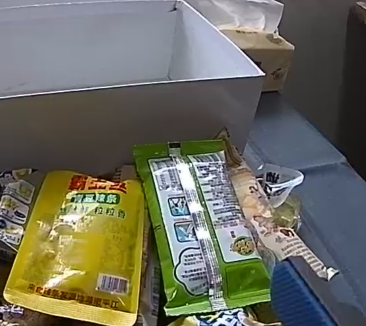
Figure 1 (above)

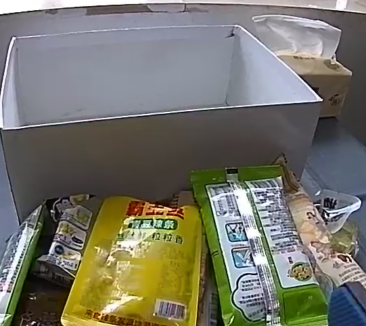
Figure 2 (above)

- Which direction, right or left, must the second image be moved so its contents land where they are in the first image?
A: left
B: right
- A
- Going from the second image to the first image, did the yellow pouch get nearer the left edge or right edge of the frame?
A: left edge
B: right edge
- A
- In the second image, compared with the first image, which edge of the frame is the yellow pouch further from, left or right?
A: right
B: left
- B
